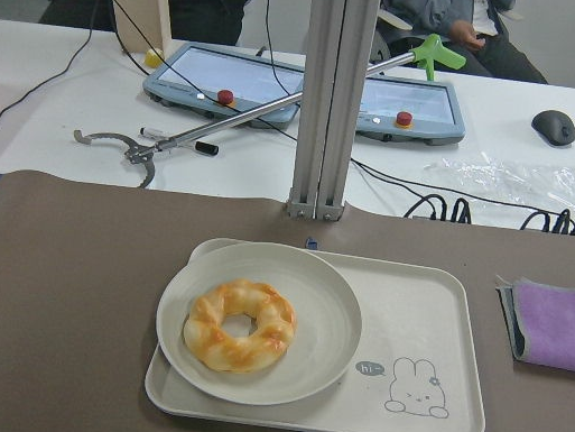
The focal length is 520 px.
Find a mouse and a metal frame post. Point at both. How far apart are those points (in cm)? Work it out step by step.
Mouse: at (553, 127), depth ≈ 101.0 cm
Metal frame post: at (328, 109), depth ≈ 56.3 cm
Difference across the image ≈ 45.7 cm
Depth difference = 101.0 - 56.3 = 44.7 cm
Total distance = sqrt(difference across the image^2 + depth difference^2) = sqrt(45.7^2 + 44.7^2) = 63.9 cm
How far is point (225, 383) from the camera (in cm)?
47.4
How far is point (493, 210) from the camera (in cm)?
84.9
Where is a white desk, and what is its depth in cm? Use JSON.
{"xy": [58, 165], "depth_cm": 80.0}
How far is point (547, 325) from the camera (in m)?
0.549
